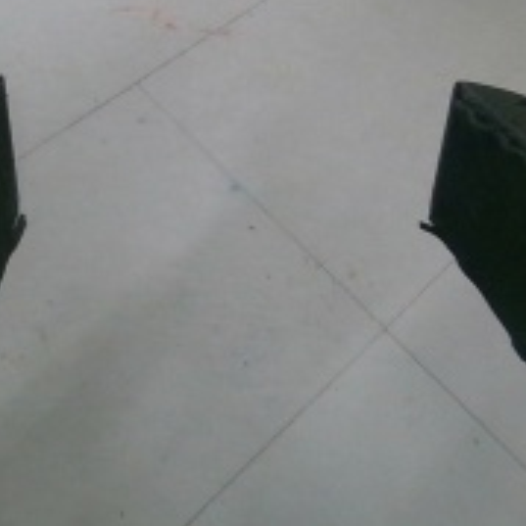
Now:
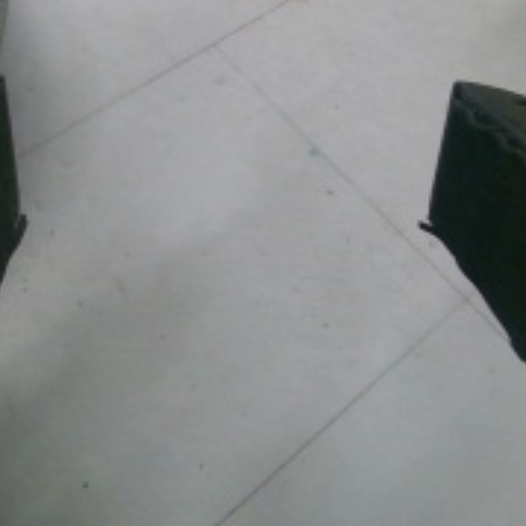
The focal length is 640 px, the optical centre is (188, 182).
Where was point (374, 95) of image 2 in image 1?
[296, 126]
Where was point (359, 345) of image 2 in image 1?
[280, 381]
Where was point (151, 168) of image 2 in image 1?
[74, 213]
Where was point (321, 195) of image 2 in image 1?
[243, 231]
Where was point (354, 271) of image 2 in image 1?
[275, 307]
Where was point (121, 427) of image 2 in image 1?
[44, 479]
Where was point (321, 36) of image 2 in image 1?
[244, 69]
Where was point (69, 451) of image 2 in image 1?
out of view
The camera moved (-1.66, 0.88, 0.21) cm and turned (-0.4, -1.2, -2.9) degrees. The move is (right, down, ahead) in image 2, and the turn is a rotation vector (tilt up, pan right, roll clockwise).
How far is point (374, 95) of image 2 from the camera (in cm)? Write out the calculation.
Same point in image 1: (296, 126)
Lens distortion: small
Without the rotation = (296, 126) rotated by (0.4, 1.2, 2.9) degrees = (313, 127)
Shift in x = 313 - 374 = -61 px
Pixels from centre = 313 - 188 = 125 px
Depth = (focal length · move right - pixels from centre · move ahead) / shift = (640 · (-1.66) - 125 · 0.21) / (-61) = (-1062.4 - 26.25) / (-61) = -1088.65 / (-61) = 17.8 cm
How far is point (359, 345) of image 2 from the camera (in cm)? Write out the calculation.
Same point in image 1: (280, 381)
Lens distortion: small
Without the rotation = (280, 381) rotated by (0.4, 1.2, 2.9) degrees = (283, 381)
Shift in x = 283 - 359 = -76 px
Pixels from centre = 283 - 188 = 95 px
Depth = (focal length · move right - pixels from centre · move ahead) / shift = (640 · (-1.66) - 95 · 0.21) / (-76) = (-1062.4 - 19.95) / (-76) = -1082.35 / (-76) = 14.2 cm
